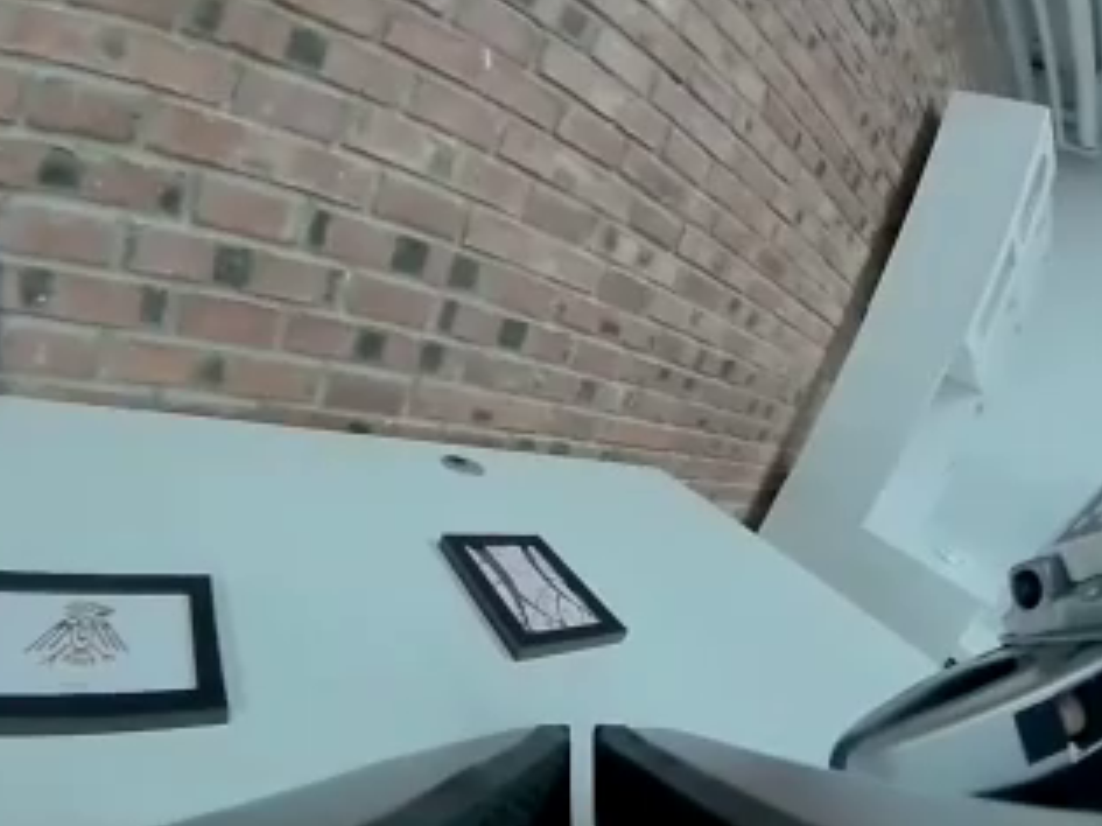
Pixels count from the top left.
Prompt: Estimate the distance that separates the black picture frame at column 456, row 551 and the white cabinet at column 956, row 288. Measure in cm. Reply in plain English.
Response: Measured point to point, the black picture frame at column 456, row 551 and the white cabinet at column 956, row 288 are 126.7cm apart.

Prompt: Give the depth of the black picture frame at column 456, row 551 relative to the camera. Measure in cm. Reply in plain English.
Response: Looking through the camera, the black picture frame at column 456, row 551 is about 46.0cm away.

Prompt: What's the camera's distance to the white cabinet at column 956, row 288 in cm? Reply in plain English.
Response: Relative to the camera, the white cabinet at column 956, row 288 sits at a depth of 105.1cm.

